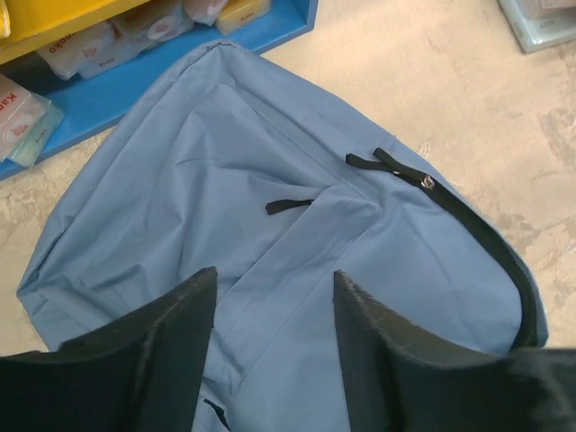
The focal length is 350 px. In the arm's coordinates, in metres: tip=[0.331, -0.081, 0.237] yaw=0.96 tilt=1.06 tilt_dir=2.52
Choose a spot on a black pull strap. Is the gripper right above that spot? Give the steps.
Black pull strap: at (274, 207)
Going straight down, the gripper lands at: (276, 288)
Error right in the picture ≈ -0.002 m
Error up in the picture ≈ 0.069 m
Picture right, in the arm's axes = (cos(yaw), sin(yaw)) = (cos(0.96), sin(0.96)) = (0.574, 0.819)
Picture up, in the arm's axes = (-sin(yaw), cos(yaw)) = (-0.819, 0.574)
Move = error right * picture right + error up * picture up = -0.002 * (0.574, 0.819) + 0.069 * (-0.819, 0.574) = (-0.058, 0.038) m
New position = tip + move = (0.331, -0.081) + (-0.058, 0.038) = (0.273, -0.043) m
Distance to move = sqrt((-0.058)^2 + 0.038^2) = 0.069 m
Lined up (within 0.02 m)? 0.069 >= 0.02, so no
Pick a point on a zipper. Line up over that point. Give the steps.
Zipper: at (484, 234)
Going straight down, the gripper lands at: (276, 288)
Error right in the picture ≈ 0.177 m
Error up in the picture ≈ 0.043 m
Picture right, in the arm's axes = (cos(yaw), sin(yaw)) = (cos(0.96), sin(0.96)) = (0.574, 0.819)
Picture up, in the arm's axes = (-sin(yaw), cos(yaw)) = (-0.819, 0.574)
Move = error right * picture right + error up * picture up = 0.177 * (0.574, 0.819) + 0.043 * (-0.819, 0.574) = (0.066, 0.170) m
New position = tip + move = (0.331, -0.081) + (0.066, 0.170) = (0.397, 0.089) m
Distance to move = sqrt(0.066^2 + 0.170^2) = 0.182 m
Lined up before the move (within 0.02 m)? 0.182 >= 0.02, so no
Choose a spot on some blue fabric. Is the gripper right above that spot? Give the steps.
Blue fabric: at (230, 135)
Going straight down, the gripper lands at: (276, 288)
Error right in the picture ≈ -0.042 m
Error up in the picture ≈ 0.132 m
Picture right, in the arm's axes = (cos(yaw), sin(yaw)) = (cos(0.96), sin(0.96)) = (0.574, 0.819)
Picture up, in the arm's axes = (-sin(yaw), cos(yaw)) = (-0.819, 0.574)
Move = error right * picture right + error up * picture up = -0.042 * (0.574, 0.819) + 0.132 * (-0.819, 0.574) = (-0.132, 0.041) m
New position = tip + move = (0.331, -0.081) + (-0.132, 0.041) = (0.199, -0.040) m
Distance to move = sqrt((-0.132)^2 + 0.041^2) = 0.138 m
Lined up (within 0.02 m)? 0.138 >= 0.02, so no
